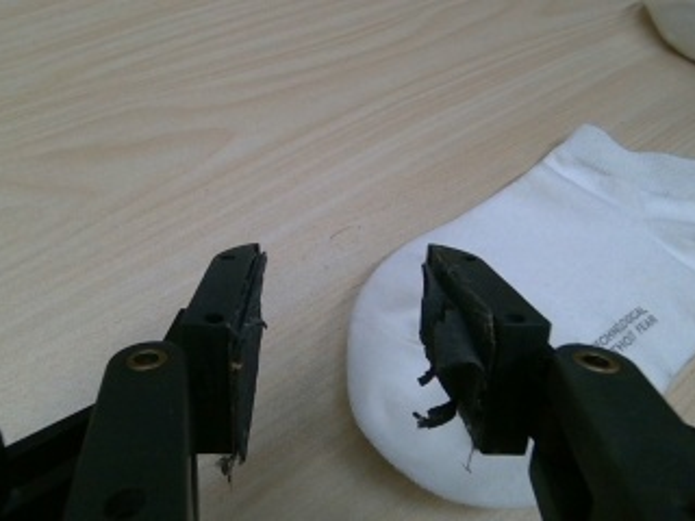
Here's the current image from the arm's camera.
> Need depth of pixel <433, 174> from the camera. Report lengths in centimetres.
approximately 18.6 centimetres
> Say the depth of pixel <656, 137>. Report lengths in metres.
approximately 0.227 metres
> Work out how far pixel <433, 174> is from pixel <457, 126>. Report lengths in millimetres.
approximately 33 millimetres
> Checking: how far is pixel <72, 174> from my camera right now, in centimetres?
approximately 15.2 centimetres
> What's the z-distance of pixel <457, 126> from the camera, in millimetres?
approximately 204 millimetres
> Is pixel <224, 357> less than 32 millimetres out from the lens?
no
